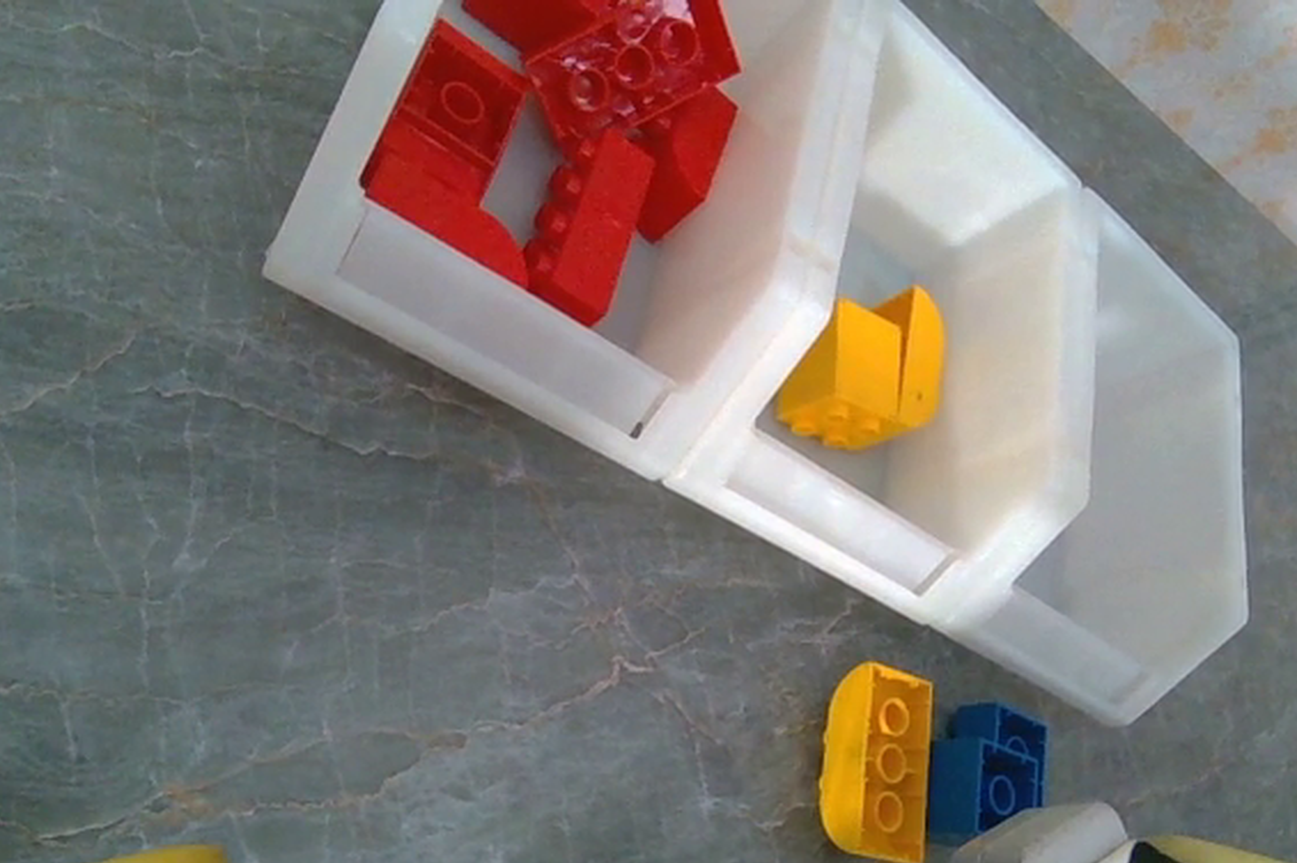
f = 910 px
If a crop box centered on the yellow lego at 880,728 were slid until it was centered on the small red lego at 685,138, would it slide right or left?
left
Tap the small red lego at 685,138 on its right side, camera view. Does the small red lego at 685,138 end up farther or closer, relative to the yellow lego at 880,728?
farther
